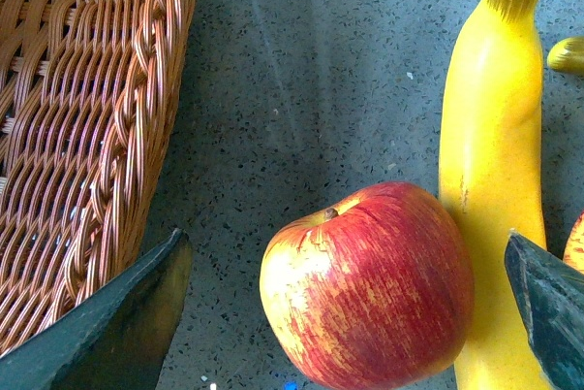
(1) Which side of the image centre is crowded by the banana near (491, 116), left or right?
[A] left [B] right
Solution: B
(2) To get the banana out of the picture by the longest sideways route, do I slide it right or left?
[A] left [B] right
Solution: A
